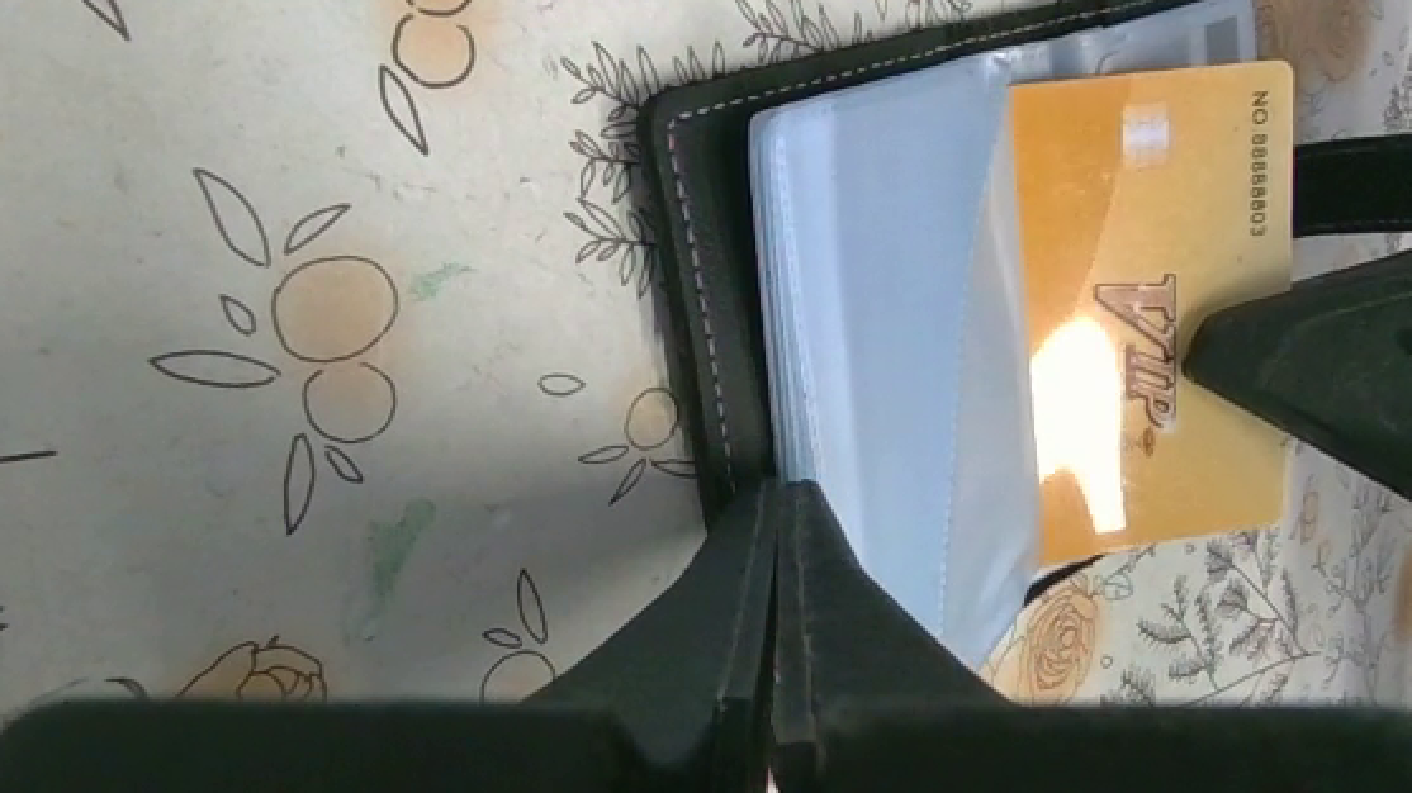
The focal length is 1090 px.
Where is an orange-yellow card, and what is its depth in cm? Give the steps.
Position in the image: (1152, 150)
Edge pixels: (1149, 75), (1183, 535)
Size in the image = sqrt((1183 - 1149)^2 + (535 - 75)^2) = 461 px
True size: about 8.4 cm
Distance = focal length * true size / size in the image = 1090 * 8.4 / 461 = 19.9 cm
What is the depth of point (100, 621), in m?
0.10
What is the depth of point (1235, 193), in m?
0.19
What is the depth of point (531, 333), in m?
0.13
